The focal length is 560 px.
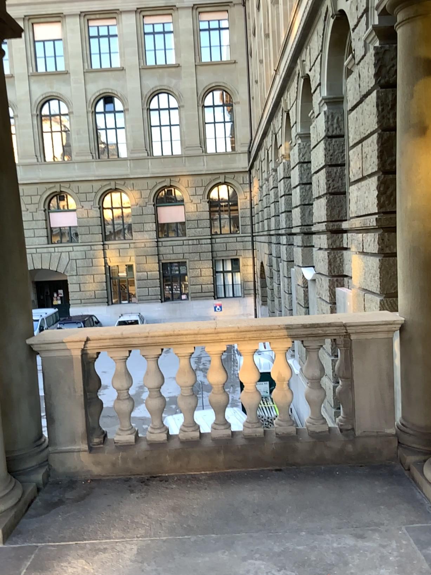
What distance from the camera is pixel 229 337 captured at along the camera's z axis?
3.73 meters

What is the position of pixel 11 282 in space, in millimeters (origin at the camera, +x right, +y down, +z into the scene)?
(-1361, -32, 3737)

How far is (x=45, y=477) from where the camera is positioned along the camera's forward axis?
376cm

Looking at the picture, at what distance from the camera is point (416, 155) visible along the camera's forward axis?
343 cm

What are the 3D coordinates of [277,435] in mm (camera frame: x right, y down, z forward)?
(429, 1026, 3872)

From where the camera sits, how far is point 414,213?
3.58 metres

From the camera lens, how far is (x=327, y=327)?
3802 mm

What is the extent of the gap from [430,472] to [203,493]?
1.36m

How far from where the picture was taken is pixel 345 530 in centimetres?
295

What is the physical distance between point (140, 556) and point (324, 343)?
1823 mm

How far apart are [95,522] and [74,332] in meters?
1.20

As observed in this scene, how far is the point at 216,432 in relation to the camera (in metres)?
3.90

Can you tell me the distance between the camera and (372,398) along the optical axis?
3810 mm

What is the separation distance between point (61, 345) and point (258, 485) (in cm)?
157

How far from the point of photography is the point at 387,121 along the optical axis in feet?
12.4

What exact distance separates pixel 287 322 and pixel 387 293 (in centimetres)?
71

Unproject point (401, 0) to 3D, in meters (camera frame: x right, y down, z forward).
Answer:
(1.17, -1.81, 3.54)

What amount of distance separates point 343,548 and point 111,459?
1.69 metres
